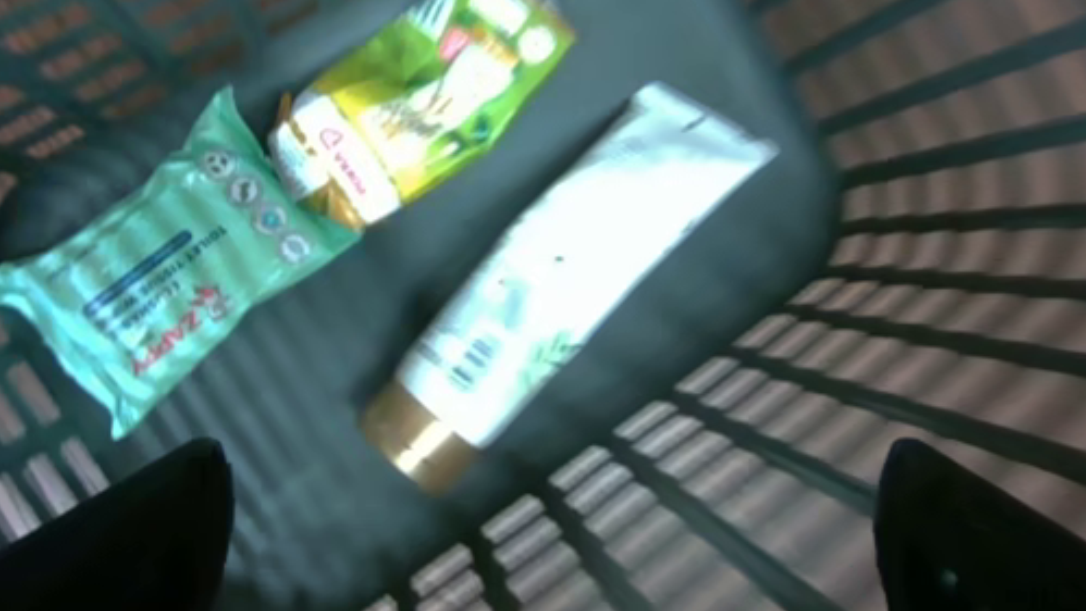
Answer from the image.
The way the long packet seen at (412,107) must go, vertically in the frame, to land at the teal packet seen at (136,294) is down.
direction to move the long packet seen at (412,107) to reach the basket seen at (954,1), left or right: right
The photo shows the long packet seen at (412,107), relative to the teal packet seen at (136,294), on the right.
